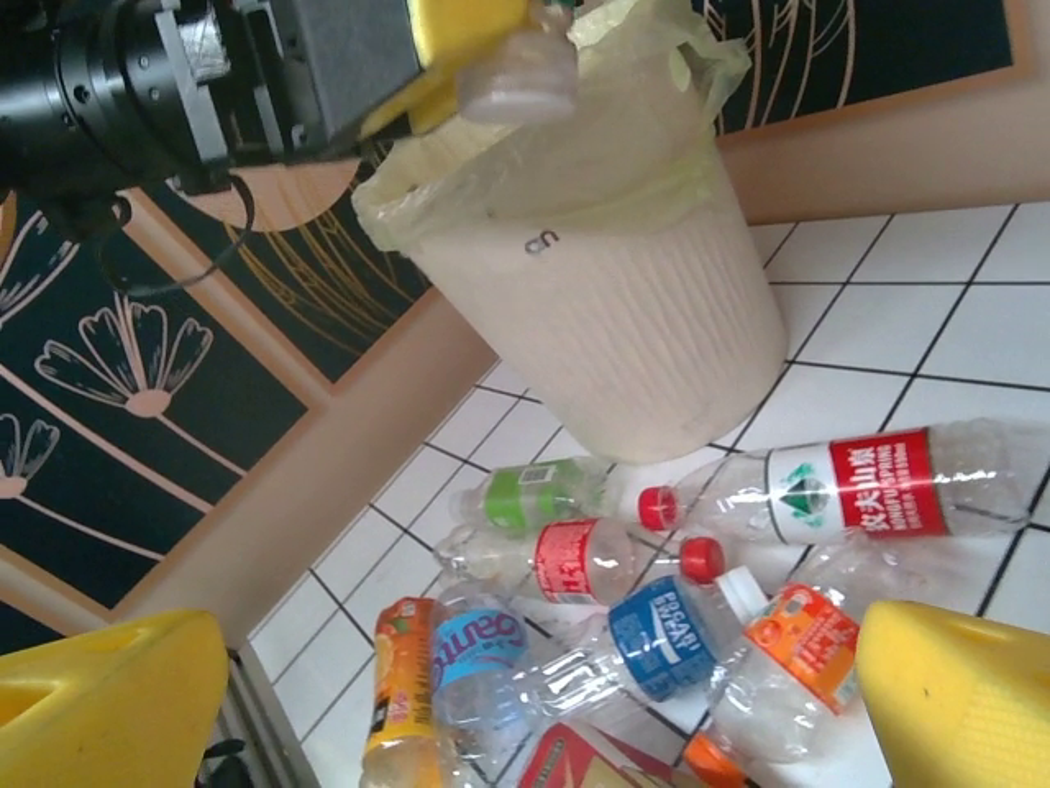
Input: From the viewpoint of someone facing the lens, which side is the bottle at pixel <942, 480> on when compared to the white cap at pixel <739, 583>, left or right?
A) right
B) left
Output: B
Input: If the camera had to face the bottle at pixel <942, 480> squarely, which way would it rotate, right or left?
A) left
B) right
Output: B
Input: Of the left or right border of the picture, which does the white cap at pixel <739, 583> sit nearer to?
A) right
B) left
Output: A
